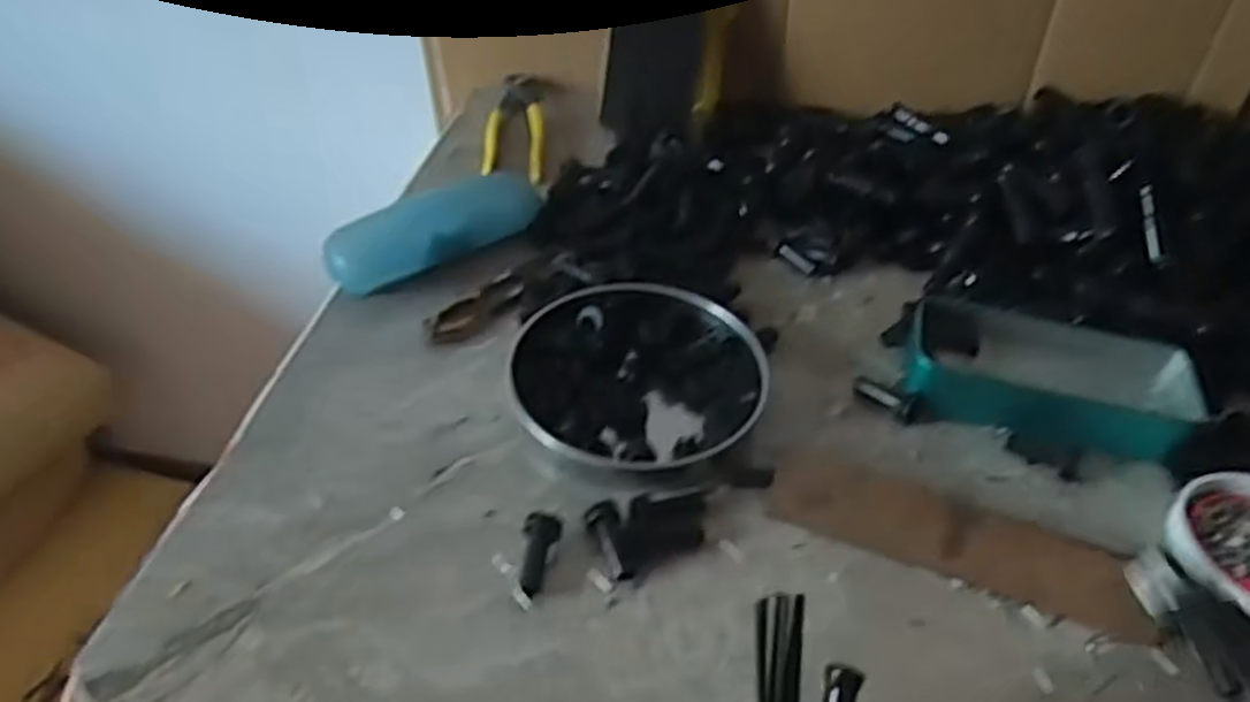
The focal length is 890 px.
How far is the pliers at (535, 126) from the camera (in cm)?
73.4
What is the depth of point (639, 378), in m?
0.476
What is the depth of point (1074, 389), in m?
0.481
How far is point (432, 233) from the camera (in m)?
0.566
